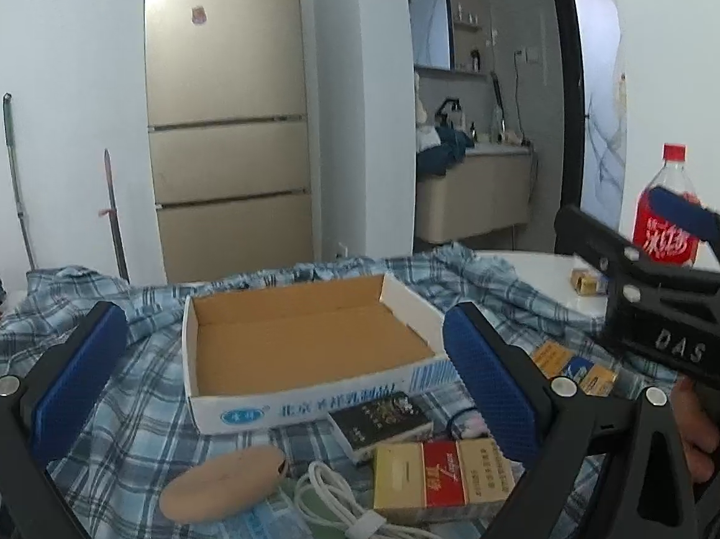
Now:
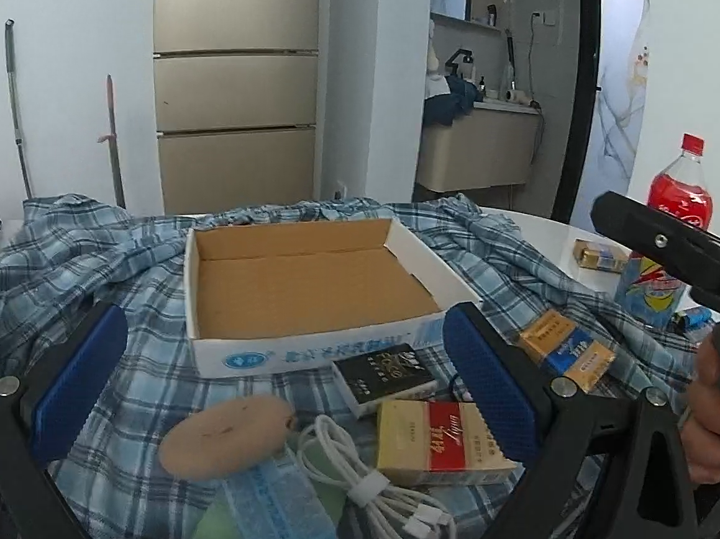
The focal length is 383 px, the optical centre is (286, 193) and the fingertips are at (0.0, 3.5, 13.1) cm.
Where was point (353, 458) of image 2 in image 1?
[349, 500]
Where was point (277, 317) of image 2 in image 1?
[273, 374]
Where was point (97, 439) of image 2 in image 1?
[101, 490]
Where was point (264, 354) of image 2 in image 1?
[260, 409]
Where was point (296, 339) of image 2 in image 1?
[292, 393]
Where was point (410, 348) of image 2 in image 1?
[404, 395]
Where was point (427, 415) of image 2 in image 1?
[422, 455]
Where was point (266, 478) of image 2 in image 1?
[262, 520]
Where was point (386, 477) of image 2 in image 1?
[382, 516]
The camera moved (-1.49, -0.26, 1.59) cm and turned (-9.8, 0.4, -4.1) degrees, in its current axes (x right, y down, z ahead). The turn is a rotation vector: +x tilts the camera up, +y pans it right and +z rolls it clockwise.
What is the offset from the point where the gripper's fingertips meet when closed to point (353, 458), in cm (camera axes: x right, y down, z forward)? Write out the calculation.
Match in image 1: (349, 500)
Lens distortion: too large to triangulate
Depth by eye: about 17.7 cm
Right of the camera: about 3.8 cm
Down from the camera: about 15.0 cm
Offset = (right, down, depth) - fingertips = (3.8, 15.0, 17.7) - (0.0, 3.5, 13.1) = (3.8, 11.5, 4.6) cm
Would closing now pinch that exact spot? no
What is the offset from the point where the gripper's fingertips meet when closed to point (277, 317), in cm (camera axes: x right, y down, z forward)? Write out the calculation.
Match in image 1: (273, 374)
Lens distortion: too large to triangulate
Depth by eye: about 32.8 cm
Right of the camera: about -0.8 cm
Down from the camera: about 11.0 cm
Offset = (right, down, depth) - fingertips = (-0.8, 11.0, 32.8) - (0.0, 3.5, 13.1) = (-0.8, 7.5, 19.7) cm
Would closing now pinch that exact spot? no
